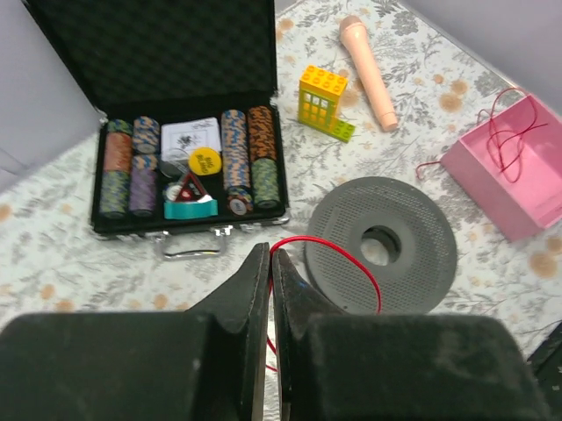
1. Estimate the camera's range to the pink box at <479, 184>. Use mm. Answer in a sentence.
The camera is 512 millimetres from the pink box at <479, 184>.
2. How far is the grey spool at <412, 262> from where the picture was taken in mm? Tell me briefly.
446 millimetres.
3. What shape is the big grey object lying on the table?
Round, with a hole in the middle
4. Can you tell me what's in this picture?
A black gripper holds a thin red wire over a floral-patterned surface with an open case of poker chips, a yellow and green block structure, a wooden rod, a round grey object and a pink box.
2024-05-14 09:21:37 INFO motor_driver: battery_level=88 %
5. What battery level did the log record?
The log recorded a battery level of 88 %.
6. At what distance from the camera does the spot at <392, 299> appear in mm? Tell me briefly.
431 millimetres.
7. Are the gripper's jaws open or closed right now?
Closed, pinching a red wire
